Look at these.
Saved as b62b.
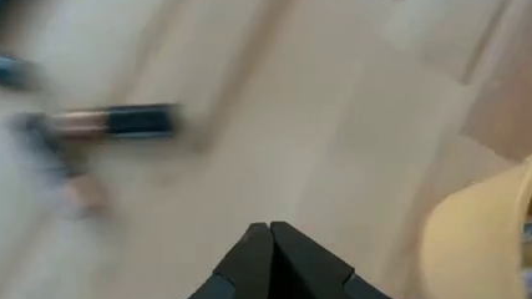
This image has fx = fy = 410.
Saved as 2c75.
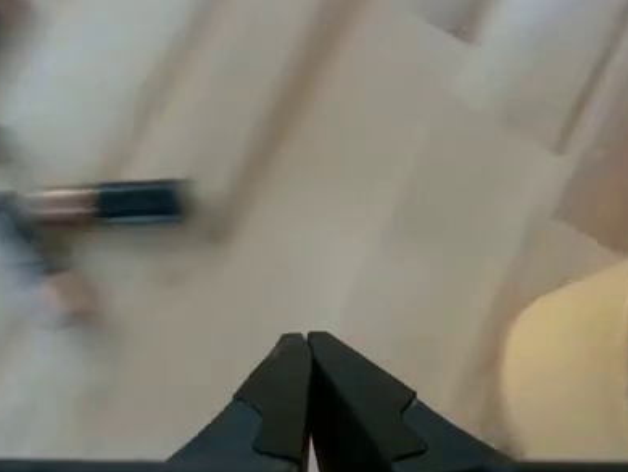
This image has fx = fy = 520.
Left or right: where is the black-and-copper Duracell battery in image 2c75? left
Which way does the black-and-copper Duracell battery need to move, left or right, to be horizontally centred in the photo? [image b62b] right
